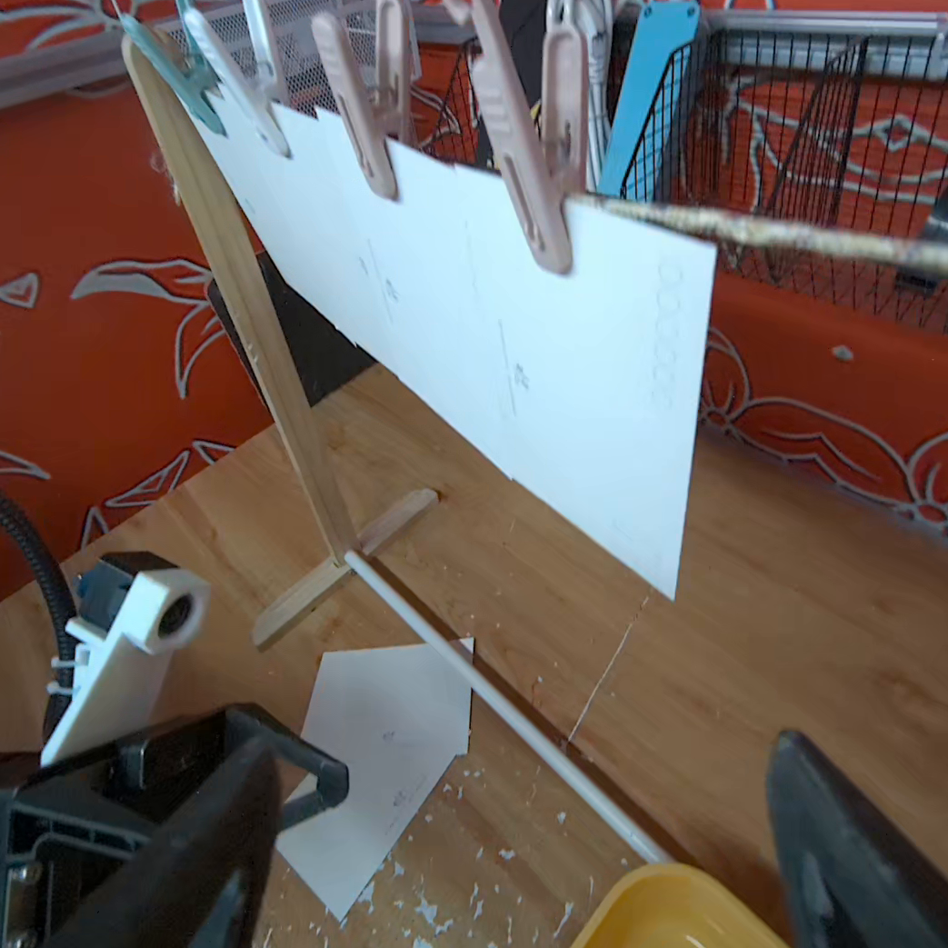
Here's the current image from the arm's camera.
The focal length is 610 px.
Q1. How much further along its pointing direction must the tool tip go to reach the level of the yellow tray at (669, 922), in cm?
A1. 15.3 cm

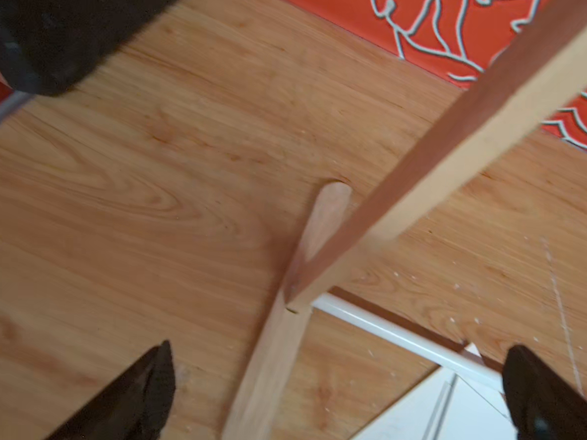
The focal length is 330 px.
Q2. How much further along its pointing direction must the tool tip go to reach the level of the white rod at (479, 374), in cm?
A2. 11.2 cm

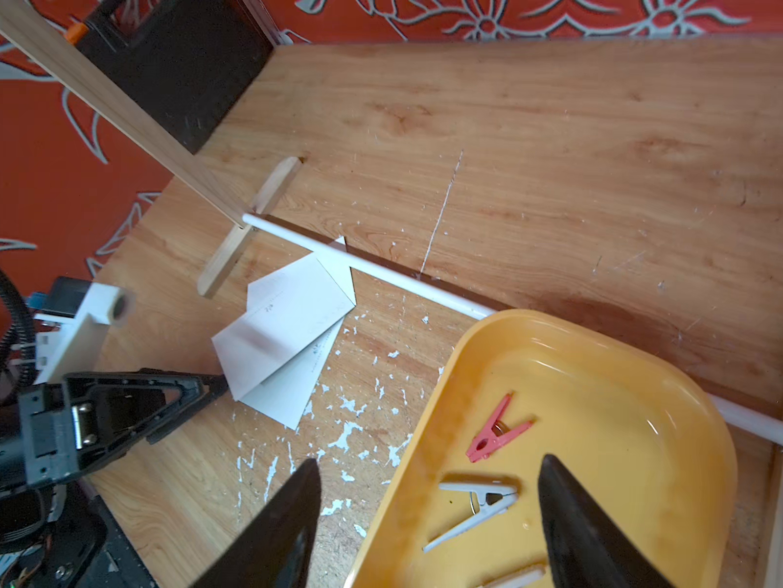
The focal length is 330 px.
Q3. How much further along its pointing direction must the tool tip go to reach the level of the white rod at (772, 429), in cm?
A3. 8.3 cm

